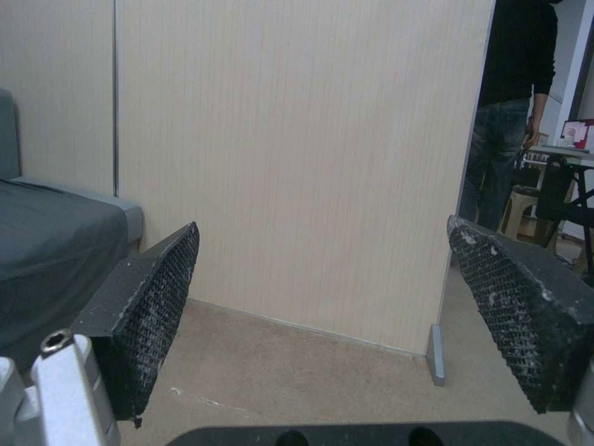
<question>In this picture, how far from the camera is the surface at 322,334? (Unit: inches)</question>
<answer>Seen from the camera, the surface at 322,334 lies at a depth of 44.7 in.</answer>
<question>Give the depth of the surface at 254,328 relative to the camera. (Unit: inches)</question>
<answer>From where the picture was taken, the surface at 254,328 is about 43.6 in away.</answer>
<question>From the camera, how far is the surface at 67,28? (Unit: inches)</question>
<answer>The surface at 67,28 appears at a camera distance of 42.2 in.</answer>
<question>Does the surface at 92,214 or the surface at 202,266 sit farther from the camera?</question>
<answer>Comparing the surface at 202,266 and the surface at 92,214, the more distant object is the surface at 202,266.</answer>
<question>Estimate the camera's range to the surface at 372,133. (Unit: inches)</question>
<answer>In camera coordinates, the surface at 372,133 has a depth of 39.5 in.</answer>
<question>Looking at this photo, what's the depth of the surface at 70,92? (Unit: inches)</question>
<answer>The z-distance from the camera to the surface at 70,92 is 44.4 in.</answer>
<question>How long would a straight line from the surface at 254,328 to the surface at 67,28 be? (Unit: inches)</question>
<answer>Measured in 3D, the distance from the surface at 254,328 to the surface at 67,28 is 41.5 in.</answer>
